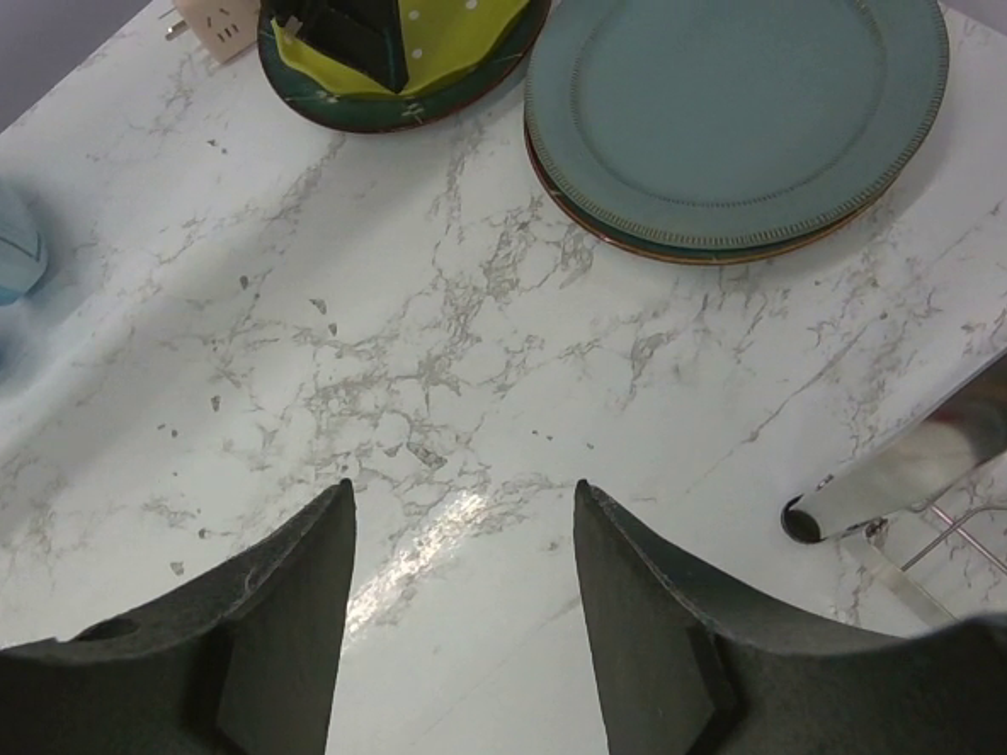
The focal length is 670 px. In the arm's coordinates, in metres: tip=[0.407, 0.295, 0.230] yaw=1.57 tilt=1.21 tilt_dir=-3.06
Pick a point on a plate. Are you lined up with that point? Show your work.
Plate: at (698, 123)
Going straight down, the gripper lands at: (556, 580)
Error right in the image ≈ 0.096 m
Error up in the image ≈ 0.248 m
Image right, in the arm's axes = (cos(yaw), sin(yaw)) = (cos(1.57), sin(1.57)) = (0.001, 1.000)
Image up, in the arm's axes = (-sin(yaw), cos(yaw)) = (-1.000, 0.001)
Move = error right × image right + error up × image up = 0.096 × (0.001, 1.000) + 0.248 × (-1.000, 0.001) = (-0.248, 0.096) m
New position = tip + move = (0.407, 0.295) + (-0.248, 0.096) = (0.159, 0.391) m
Distance to move = √((-0.248)² + 0.096²) = 0.266 m
Lined up (within 0.02 m)? 0.266 ≥ 0.02, so no
